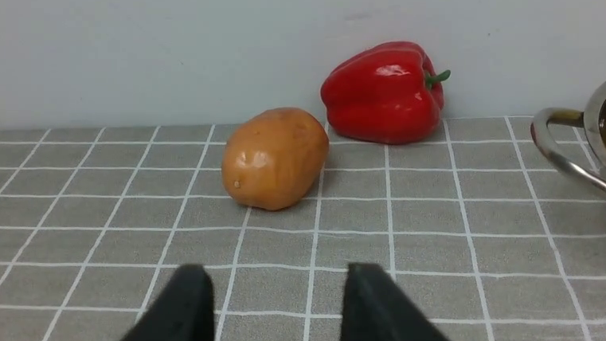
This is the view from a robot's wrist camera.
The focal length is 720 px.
<question>By how much does the camera's distance to the potato at pixel (274, 159) exceed its distance to point (469, 317)?</question>
<answer>approx. 2.7 inches</answer>
<question>How far is it from the potato at pixel (274, 159) over to point (460, 144)?</question>
<answer>approx. 6.6 inches</answer>
<question>Say which is nearer to the lens: point (301, 295) or point (495, 35).</question>
<answer>point (301, 295)</answer>
<question>What's the distance to point (326, 235) from the camera position?</question>
<answer>approx. 18.2 inches</answer>
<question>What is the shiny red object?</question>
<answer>It is a red bell pepper with a green stem.</answer>
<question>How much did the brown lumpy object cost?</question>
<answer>I can't tell its price from the photo.</answer>
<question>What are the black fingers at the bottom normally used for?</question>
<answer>They are normally used for gripping and picking up objects.</answer>
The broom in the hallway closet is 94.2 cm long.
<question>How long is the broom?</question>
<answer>The broom is 94.2 cm long.</answer>
